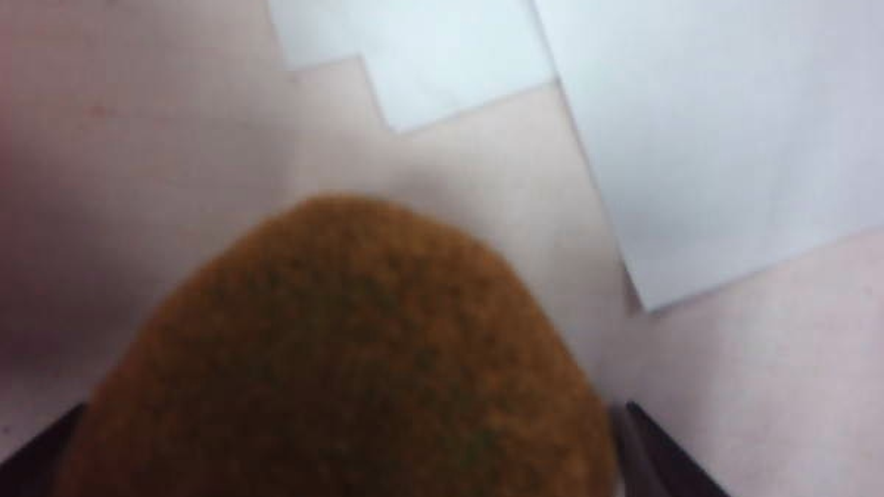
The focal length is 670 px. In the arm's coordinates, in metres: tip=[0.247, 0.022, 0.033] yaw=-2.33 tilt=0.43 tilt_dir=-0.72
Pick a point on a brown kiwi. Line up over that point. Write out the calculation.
Brown kiwi: pixel (338, 360)
Spot straight below the gripper: (358, 412)
Gap right in the picture ≈ -0.003 m
Gap up in the picture ≈ 0.007 m
Picture right, in the arm's axes = (cos(yaw), sin(yaw)) = (cos(-2.33), sin(-2.33)) = (-0.688, -0.725)
Picture up, in the arm's axes = (-sin(yaw), cos(yaw)) = (0.725, -0.688)
Move = gap right × picture right + gap up × picture up = -0.003 × (-0.688, -0.725) + 0.007 × (0.725, -0.688) = (0.007, -0.003) m
Goal = tip + move = (0.247, 0.022) + (0.007, -0.003) = (0.254, 0.019) m
Length of the move = √(0.007² + (-0.003)²) = 0.008 m
Lined up already (within 0.02 m)? 0.008 < 0.02, so yes
